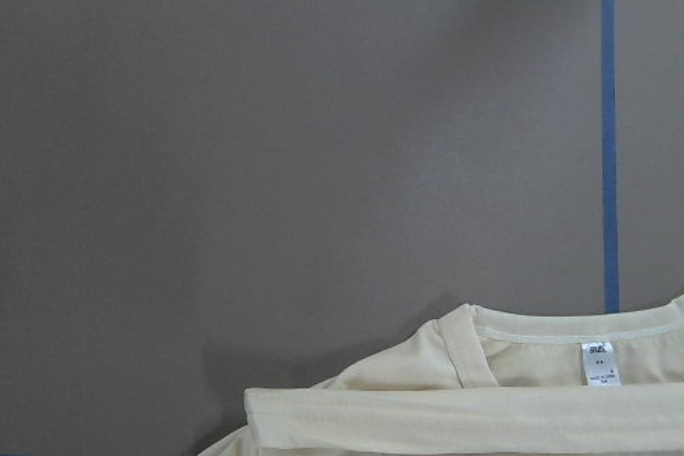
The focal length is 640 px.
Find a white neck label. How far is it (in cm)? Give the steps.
Position in the image: (597, 354)
Endpoints: (598, 341), (603, 385)
Size in the image = sqrt((603 - 598)**2 + (385 - 341)**2) = 44 px
Physical size ~ 2.5 cm
Depth = focal length * physical size / size in the image = 640 * 2.5 / 44 = 36.4 cm
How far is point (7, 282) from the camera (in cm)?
27.6
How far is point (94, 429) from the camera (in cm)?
27.6
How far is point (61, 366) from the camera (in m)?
0.28
